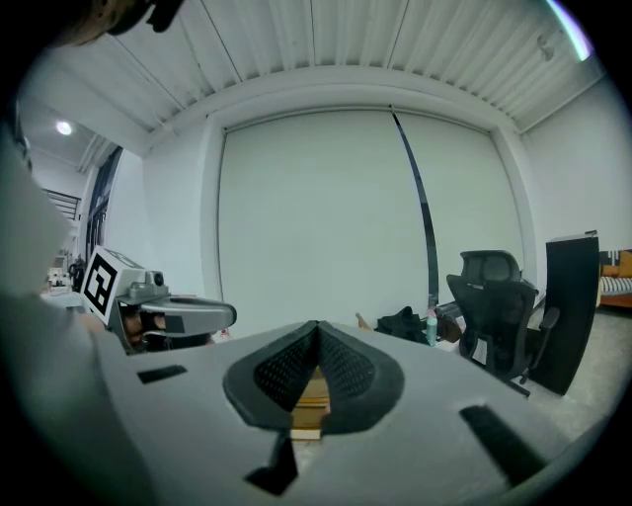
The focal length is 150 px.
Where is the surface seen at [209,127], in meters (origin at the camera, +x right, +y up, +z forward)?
(-1.044, 1.153, 1.000)

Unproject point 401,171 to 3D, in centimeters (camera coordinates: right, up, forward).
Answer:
(73.5, 66.8, 111.9)

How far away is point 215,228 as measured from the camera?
3.631 feet

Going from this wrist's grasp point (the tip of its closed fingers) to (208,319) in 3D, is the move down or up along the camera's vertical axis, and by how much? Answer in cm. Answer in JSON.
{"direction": "down", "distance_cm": 2.5}

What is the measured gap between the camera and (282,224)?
43.95 inches

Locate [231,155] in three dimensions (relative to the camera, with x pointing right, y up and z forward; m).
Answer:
(-0.841, 0.892, 1.184)

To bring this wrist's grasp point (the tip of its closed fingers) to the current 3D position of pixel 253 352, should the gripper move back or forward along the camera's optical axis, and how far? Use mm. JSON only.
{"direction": "back", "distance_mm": 51}

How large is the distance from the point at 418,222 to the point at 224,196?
1.70 metres

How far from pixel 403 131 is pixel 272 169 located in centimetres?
133.2

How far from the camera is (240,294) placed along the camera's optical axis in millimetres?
1084

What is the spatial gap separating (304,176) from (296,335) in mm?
1231

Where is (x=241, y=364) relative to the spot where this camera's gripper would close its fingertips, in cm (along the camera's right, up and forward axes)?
(-2.3, 0.7, -6.2)

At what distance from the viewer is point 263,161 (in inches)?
45.66

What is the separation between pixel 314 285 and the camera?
1.09 m

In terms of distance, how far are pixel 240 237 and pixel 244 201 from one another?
31.1cm

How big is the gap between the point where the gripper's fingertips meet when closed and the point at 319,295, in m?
1.03

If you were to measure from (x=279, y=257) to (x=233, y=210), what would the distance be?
58.3cm

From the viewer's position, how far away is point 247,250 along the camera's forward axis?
43.70 inches

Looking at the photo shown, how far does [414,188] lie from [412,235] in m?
0.42

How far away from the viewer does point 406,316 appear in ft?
2.97

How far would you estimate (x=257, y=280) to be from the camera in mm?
1093

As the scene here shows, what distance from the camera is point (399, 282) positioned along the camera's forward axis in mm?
1084
